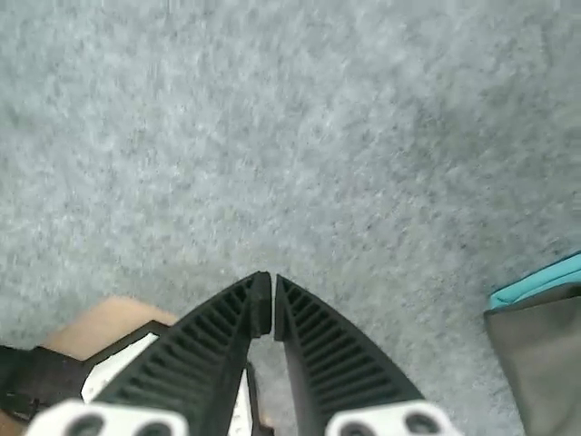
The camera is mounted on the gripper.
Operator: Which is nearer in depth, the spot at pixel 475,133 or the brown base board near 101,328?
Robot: It's the spot at pixel 475,133.
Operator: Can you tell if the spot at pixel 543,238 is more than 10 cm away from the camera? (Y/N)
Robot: Y.
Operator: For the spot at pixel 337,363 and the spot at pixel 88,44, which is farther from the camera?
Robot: The spot at pixel 88,44 sits farther back.
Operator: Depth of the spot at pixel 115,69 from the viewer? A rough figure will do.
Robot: I'd say 20 cm.
